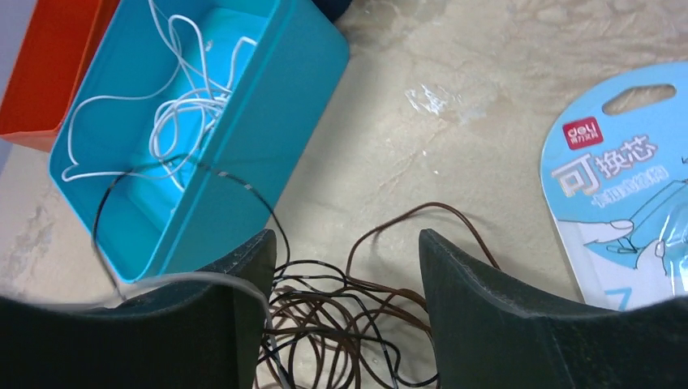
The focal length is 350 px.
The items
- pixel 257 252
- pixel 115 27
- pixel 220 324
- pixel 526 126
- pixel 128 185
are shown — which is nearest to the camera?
pixel 220 324

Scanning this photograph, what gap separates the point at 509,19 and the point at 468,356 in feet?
0.519

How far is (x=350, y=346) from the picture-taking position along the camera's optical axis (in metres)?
0.169

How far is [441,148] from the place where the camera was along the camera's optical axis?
173 mm

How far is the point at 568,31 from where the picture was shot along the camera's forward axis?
0.505 ft

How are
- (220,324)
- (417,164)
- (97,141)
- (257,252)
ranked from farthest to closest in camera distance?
(97,141), (417,164), (257,252), (220,324)

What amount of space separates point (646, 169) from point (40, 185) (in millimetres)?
572

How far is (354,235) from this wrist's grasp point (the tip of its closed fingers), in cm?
3.8

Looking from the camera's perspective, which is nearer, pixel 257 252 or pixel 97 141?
pixel 257 252

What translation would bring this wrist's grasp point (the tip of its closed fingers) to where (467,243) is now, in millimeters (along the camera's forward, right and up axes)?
(7, 54, -4)

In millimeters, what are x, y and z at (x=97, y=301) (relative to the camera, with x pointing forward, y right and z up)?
(303, -220, -88)

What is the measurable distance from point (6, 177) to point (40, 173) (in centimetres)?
12.0

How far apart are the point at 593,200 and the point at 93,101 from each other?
13.41 inches

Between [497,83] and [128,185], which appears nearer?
[497,83]

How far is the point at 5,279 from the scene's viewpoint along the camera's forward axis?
417mm

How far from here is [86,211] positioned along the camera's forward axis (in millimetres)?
236

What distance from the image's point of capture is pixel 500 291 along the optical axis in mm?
82

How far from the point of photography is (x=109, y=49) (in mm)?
271

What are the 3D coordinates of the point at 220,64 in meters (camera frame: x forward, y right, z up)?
(0.281, -0.105, 0.109)

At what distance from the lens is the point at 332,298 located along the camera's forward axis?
0.185 metres

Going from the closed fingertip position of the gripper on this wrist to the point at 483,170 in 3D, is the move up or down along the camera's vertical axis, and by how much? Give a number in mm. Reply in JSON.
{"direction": "up", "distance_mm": 29}

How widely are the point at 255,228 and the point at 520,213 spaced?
0.147 meters

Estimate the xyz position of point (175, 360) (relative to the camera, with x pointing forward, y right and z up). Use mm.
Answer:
(64, -32, -29)

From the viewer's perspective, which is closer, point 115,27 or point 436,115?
point 436,115

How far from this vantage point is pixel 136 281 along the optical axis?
17.6cm

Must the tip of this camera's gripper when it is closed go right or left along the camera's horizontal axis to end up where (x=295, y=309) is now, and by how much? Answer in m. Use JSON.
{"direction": "left", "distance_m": 0.028}

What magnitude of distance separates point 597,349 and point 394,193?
0.137m
